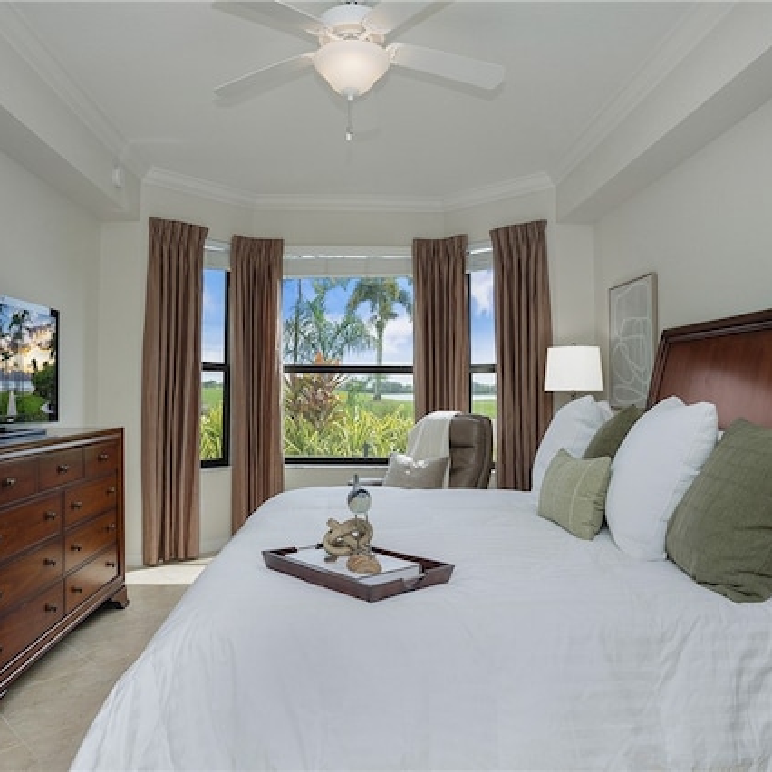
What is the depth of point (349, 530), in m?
1.643
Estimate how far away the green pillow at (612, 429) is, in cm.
255.9
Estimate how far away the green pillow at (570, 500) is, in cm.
216.8
